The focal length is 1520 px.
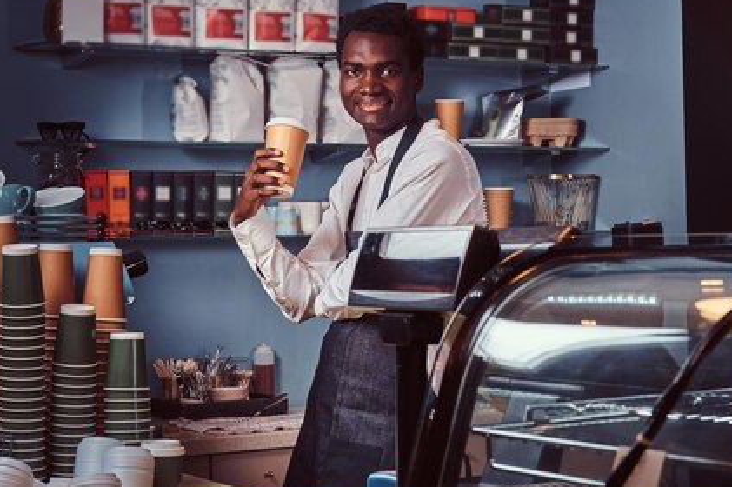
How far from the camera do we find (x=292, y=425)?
533 centimetres

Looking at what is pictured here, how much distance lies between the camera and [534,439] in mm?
1573

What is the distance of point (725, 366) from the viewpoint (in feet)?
4.79

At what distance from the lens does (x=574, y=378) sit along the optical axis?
1569mm

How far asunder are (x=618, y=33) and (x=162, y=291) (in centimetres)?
217

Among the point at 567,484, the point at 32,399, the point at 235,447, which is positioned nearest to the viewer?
the point at 567,484

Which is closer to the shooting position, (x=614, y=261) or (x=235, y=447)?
(x=614, y=261)

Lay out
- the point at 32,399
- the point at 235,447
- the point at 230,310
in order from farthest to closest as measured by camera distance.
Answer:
the point at 230,310 → the point at 235,447 → the point at 32,399

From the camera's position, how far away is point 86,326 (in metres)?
3.39

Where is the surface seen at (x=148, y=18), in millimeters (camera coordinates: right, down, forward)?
(-798, -828, 5630)

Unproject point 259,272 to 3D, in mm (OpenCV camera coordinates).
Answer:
(-265, 72, 3817)

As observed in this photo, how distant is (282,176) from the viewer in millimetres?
3554

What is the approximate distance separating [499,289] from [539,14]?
191 inches

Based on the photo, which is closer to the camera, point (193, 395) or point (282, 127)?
point (282, 127)

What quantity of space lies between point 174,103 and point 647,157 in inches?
76.5

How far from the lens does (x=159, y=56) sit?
595cm

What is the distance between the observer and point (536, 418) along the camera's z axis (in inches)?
62.2

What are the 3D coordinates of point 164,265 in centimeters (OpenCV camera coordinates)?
(-79, 9, 603)

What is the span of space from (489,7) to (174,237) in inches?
63.8

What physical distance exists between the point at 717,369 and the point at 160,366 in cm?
432

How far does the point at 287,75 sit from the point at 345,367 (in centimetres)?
240

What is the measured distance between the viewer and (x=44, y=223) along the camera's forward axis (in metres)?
4.12

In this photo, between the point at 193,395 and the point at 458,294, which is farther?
the point at 193,395
